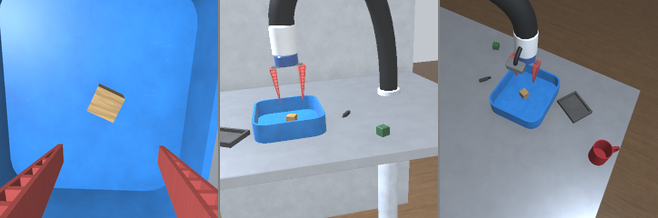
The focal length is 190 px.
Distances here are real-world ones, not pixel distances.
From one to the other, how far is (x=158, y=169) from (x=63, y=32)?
7.33 inches

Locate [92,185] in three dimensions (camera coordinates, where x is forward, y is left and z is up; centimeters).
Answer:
(23.2, 2.0, -9.3)

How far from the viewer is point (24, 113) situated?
0.212 meters

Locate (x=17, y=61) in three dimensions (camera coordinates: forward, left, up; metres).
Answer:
(0.199, 0.096, 0.050)

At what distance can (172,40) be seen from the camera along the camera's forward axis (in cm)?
19.5

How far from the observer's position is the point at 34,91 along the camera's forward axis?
0.677 feet

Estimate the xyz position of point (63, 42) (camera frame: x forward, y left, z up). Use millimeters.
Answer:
(195, 47, 68)

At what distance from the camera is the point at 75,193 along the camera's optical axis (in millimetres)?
224

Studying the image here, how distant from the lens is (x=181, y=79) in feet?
0.670

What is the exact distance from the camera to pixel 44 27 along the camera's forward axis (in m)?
0.192

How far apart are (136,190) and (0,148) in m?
0.162

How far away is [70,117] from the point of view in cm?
21.3

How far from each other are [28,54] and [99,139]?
12.0 centimetres

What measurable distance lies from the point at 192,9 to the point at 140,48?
0.205 ft

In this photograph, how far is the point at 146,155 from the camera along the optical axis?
0.735ft

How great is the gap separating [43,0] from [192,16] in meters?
0.148

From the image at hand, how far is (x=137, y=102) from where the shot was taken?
21.0cm

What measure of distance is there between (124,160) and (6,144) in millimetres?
135
